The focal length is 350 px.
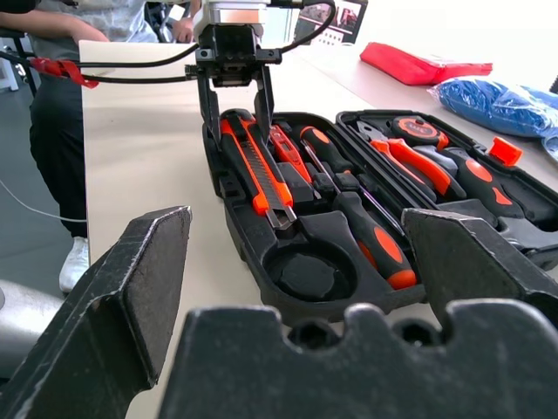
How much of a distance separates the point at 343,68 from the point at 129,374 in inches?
28.38

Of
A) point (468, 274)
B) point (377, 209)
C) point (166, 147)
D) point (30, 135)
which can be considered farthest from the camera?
point (30, 135)

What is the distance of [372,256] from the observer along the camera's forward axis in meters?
0.226

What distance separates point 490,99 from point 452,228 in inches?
20.16

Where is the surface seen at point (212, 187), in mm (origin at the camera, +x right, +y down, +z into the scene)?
(-53, -17, 292)

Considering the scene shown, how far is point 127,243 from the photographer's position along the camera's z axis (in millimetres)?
69

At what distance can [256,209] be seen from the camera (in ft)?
0.797

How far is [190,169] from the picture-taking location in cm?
30.8

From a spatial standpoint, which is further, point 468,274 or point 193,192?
point 193,192

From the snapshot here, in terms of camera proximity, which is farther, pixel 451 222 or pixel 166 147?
pixel 166 147

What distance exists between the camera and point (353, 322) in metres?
0.050

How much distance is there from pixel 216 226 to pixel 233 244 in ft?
0.073

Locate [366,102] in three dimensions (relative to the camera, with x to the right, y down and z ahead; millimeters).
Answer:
(147, -169, 552)

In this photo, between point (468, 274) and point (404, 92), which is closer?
point (468, 274)

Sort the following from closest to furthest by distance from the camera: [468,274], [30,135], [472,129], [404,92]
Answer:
[468,274], [472,129], [404,92], [30,135]

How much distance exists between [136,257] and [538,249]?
27.6cm

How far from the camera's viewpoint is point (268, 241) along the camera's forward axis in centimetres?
22.3

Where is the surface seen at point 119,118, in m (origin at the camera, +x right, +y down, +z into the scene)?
(-0.171, -0.098, 0.376)

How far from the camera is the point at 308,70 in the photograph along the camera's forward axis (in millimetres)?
674

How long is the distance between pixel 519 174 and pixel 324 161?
0.602 feet

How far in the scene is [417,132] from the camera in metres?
0.374

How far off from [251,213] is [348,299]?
0.091 metres

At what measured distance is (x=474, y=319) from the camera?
0.048 metres
